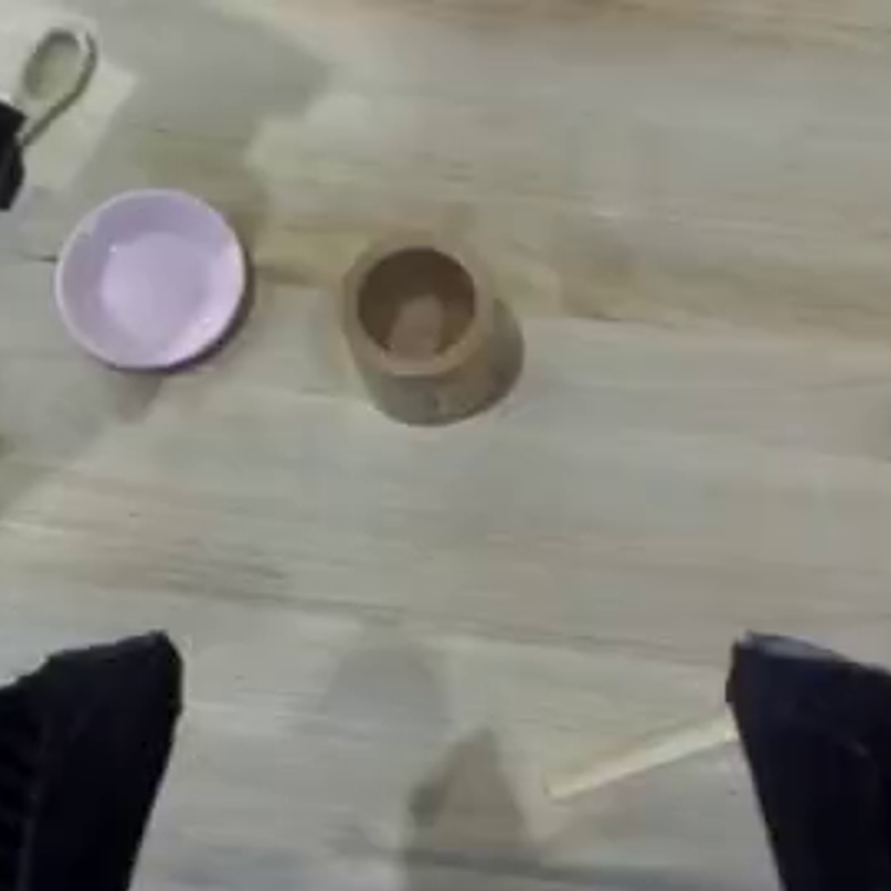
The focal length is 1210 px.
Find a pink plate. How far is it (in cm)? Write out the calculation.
Position in the image: (150, 279)
Opposite edges: (85, 346), (216, 215)
Apparent size = sqrt((216 - 85)^2 + (346 - 215)^2) = 185 px
Physical size ≈ 7.7 cm
Depth = focal length * physical size / apparent size = 1210 * 7.7 / 185 = 50.4 cm
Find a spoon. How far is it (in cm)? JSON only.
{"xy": [61, 61], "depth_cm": 53.4}
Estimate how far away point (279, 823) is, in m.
0.468
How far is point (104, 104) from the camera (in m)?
0.528
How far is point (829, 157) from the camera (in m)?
0.504
